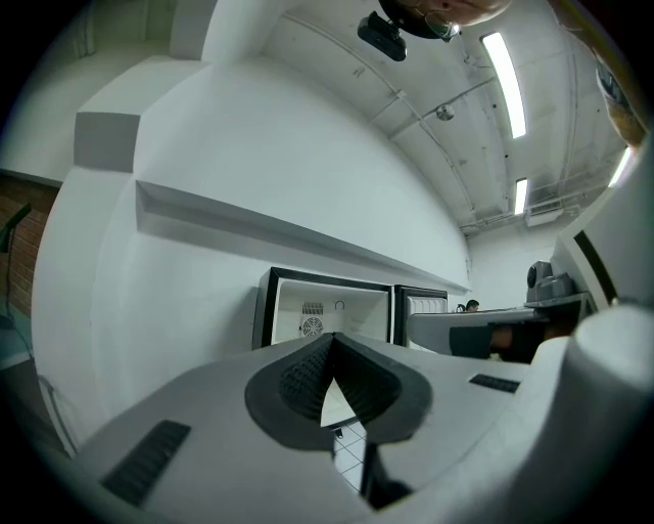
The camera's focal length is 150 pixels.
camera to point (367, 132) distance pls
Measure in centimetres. 119.9
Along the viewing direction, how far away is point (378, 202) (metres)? 1.022
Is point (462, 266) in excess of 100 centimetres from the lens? Yes.
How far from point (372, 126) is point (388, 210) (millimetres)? 1081
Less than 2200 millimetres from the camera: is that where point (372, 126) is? Yes.
